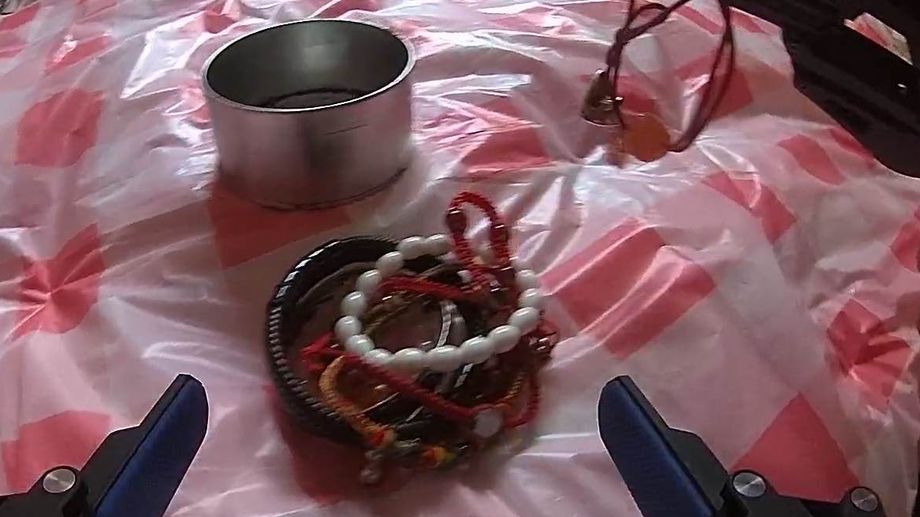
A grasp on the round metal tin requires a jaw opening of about 3.4 in.
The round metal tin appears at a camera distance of 6.7 in.
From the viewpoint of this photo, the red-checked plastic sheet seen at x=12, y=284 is 6.9 in away.
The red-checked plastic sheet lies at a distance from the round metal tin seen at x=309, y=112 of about 6.6 in.
